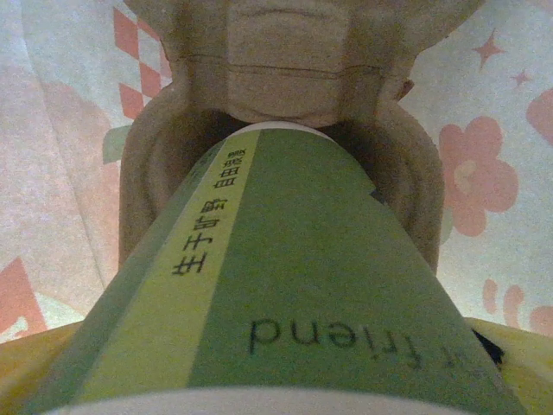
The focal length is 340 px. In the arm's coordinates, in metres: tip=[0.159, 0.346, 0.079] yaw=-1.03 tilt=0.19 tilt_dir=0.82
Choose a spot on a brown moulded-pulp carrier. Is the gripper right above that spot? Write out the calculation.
Brown moulded-pulp carrier: pixel (302, 60)
Going straight down, the gripper lands at: (284, 244)
Gap right in the image ~ 0.008 m
Gap up in the image ~ 0.076 m
Image right, in the arm's axes = (cos(yaw), sin(yaw)) = (cos(-1.03), sin(-1.03)) = (0.515, -0.857)
Image up, in the arm's axes = (-sin(yaw), cos(yaw)) = (0.857, 0.515)
Move = gap right * image right + gap up * image up = 0.008 * (0.515, -0.857) + 0.076 * (0.857, 0.515) = (0.069, 0.032) m
New position = tip + move = (0.159, 0.346) + (0.069, 0.032) = (0.228, 0.378) m
Distance to move = sqrt(0.069**2 + 0.032**2) = 0.076 m
Lined up (within 0.02 m)? 0.076 >= 0.02, so no
